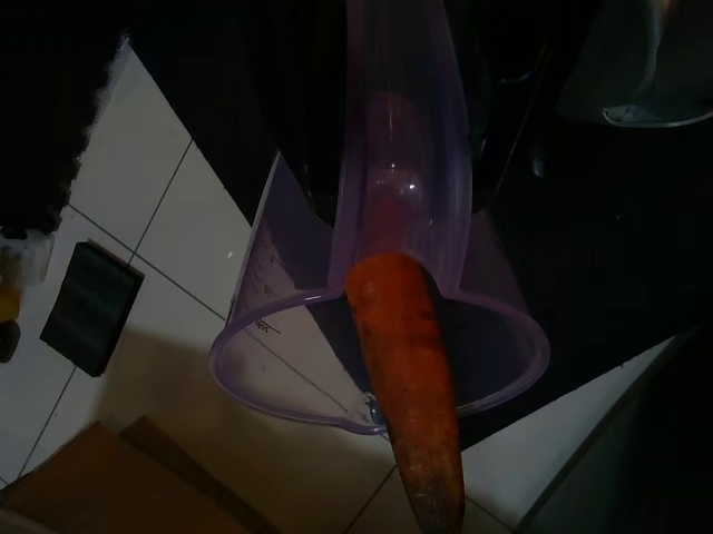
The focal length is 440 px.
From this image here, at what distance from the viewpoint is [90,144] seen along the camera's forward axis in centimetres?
82.9

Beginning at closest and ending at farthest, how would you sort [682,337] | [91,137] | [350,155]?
[350,155], [682,337], [91,137]

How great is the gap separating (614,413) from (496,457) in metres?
0.192

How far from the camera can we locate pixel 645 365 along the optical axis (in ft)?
2.107

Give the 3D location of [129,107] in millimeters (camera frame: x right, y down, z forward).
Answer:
(-414, -305, 802)

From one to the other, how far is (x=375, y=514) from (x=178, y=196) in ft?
2.198

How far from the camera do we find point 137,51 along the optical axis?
0.781 meters

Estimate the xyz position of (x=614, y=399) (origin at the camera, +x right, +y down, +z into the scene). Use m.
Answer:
(0.388, 0.190, 0.659)

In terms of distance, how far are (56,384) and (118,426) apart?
16.3 centimetres

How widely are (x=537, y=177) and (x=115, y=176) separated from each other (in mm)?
739

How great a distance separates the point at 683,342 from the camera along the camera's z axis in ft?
2.044

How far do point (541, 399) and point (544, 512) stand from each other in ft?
0.604

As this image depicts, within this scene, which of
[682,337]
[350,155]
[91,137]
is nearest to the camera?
[350,155]

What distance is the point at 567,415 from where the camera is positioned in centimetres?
67.8

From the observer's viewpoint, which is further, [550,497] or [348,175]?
[550,497]

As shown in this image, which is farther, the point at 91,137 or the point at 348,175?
the point at 91,137

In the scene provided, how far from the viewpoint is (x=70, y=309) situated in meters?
0.848

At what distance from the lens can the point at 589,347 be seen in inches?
25.71

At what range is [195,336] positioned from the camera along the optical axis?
821 mm

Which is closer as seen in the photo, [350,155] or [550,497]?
[350,155]

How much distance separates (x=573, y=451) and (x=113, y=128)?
970 millimetres

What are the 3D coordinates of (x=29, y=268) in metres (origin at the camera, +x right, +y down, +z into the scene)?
(-0.646, -0.011, 0.867)

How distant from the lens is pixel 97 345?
844 millimetres
